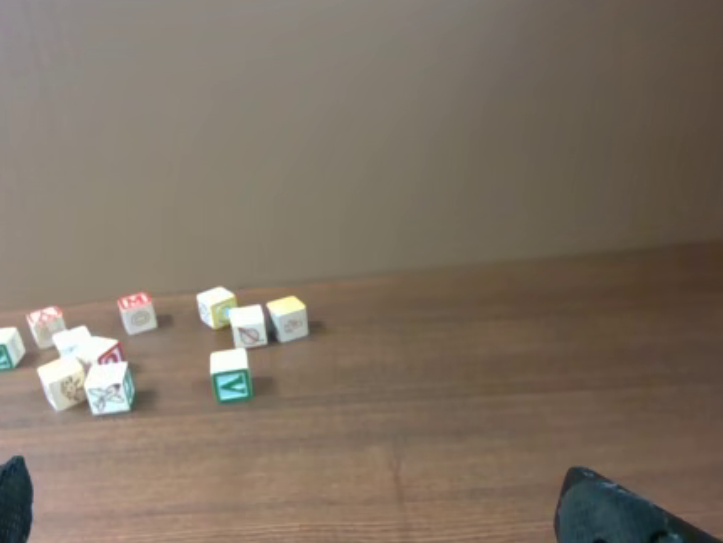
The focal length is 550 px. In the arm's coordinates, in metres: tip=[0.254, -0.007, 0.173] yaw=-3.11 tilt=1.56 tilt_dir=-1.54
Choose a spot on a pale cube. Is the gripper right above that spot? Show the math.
Pale cube: pixel (110, 387)
Spot straight below the gripper: below the picture
Offset right in the picture ≈ -0.161 m
Offset up in the picture ≈ 0.288 m
Picture right, in the arm's axes = (cos(yaw), sin(yaw)) = (cos(-3.11), sin(-3.11)) = (-1.000, -0.032)
Picture up, in the arm's axes = (-sin(yaw), cos(yaw)) = (0.032, -1.000)
Move = offset right * picture right + offset up * picture up = -0.161 * (-1.000, -0.032) + 0.288 * (0.032, -1.000) = (0.170, -0.283) m
New position = tip + move = (0.254, -0.007) + (0.170, -0.283) = (0.424, -0.290) m
Distance to move = sqrt(0.170^2 + (-0.283)^2) = 0.330 m
Lined up (within 0.02 m)? 0.330 >= 0.02, so no
